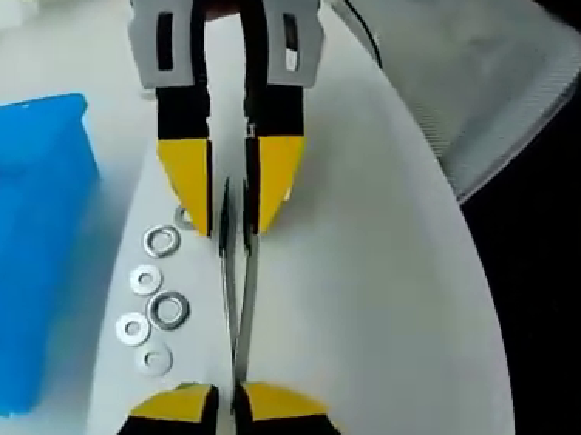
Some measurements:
I need to know: is the surface at <124, 23> nearer the camera than the surface at <164, 266> is?
Options: Yes | No
No
Depth to the surface at <462, 320>, please.
Options: 84 millimetres | 153 millimetres | 46 millimetres | 25 millimetres
153 millimetres
Please report the distance between the lens and the surface at <476, 401>.
Options: 126 millimetres | 58 millimetres | 591 millimetres | 272 millimetres
126 millimetres
Ranking the surface at <248, 278> and the surface at <438, 141> by distance from the camera, which comes out farther?
Options: the surface at <248, 278> | the surface at <438, 141>
the surface at <438, 141>
How far into the scene is the surface at <44, 301>, counting from the camera?
Options: 113 millimetres | 220 millimetres
113 millimetres
